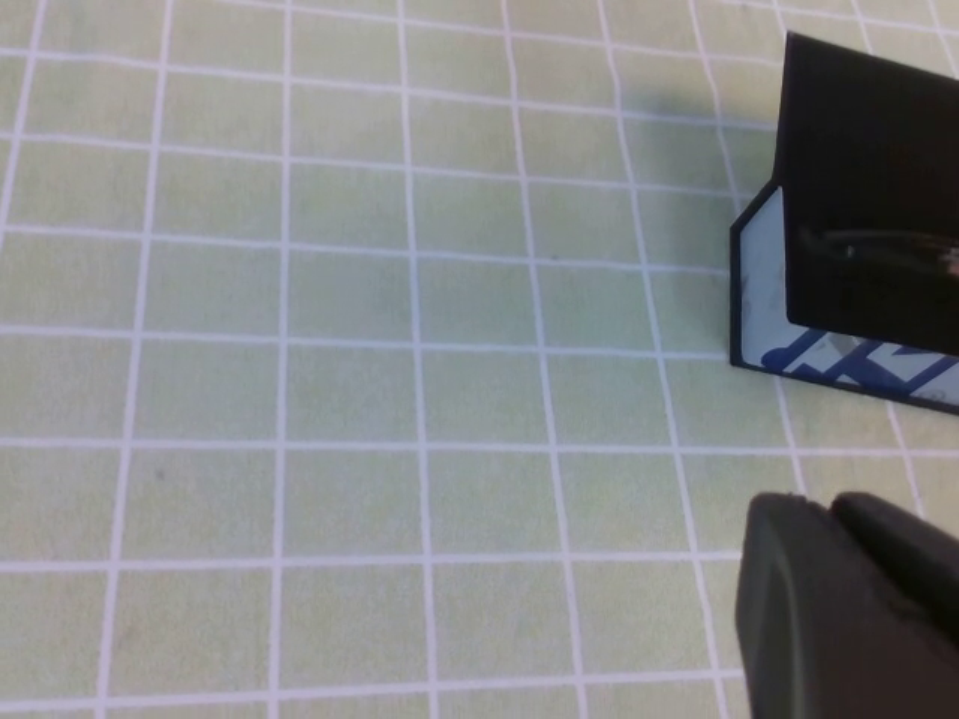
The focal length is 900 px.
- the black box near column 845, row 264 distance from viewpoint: 347 millimetres
